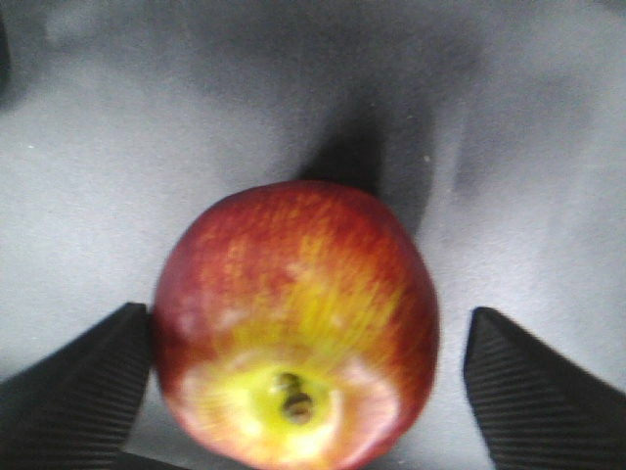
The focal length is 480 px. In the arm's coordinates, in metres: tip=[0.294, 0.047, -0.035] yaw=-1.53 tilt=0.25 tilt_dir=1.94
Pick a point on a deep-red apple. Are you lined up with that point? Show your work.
Deep-red apple: at (296, 320)
Going straight down, the gripper lands at: (312, 341)
Offset right in the picture ≈ 0.000 m
Offset up in the picture ≈ 0.018 m
Picture right, in the arm's axes = (cos(yaw), sin(yaw)) = (cos(-1.53), sin(-1.53)) = (0.041, -0.999)
Picture up, in the arm's axes = (-sin(yaw), cos(yaw)) = (0.999, 0.041)
Move = offset right × picture right + offset up × picture up = 0.000 × (0.041, -0.999) + 0.018 × (0.999, 0.041) = (0.018, 0.001) m
Target = tip + move = (0.294, 0.047) + (0.018, 0.001) = (0.312, 0.048) m
Distance to move = √(0.018² + 0.001²) = 0.018 m
Lined up (within 0.02 m)? 0.018 < 0.02, so yes
